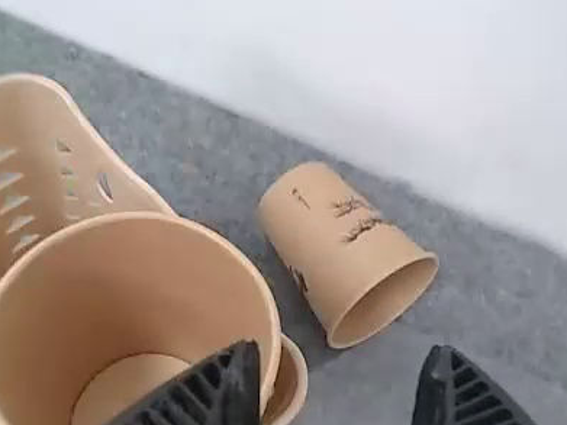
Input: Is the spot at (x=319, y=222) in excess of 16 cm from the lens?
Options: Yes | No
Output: Yes
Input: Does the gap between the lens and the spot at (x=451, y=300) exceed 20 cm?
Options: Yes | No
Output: Yes
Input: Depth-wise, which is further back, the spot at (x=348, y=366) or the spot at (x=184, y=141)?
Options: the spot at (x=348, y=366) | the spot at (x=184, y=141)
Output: the spot at (x=184, y=141)
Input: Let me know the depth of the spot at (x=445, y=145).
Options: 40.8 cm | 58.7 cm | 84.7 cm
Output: 40.8 cm
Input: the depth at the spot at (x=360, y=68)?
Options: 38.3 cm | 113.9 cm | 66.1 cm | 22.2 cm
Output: 38.3 cm
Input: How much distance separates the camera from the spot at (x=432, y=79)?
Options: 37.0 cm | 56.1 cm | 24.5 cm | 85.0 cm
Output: 37.0 cm
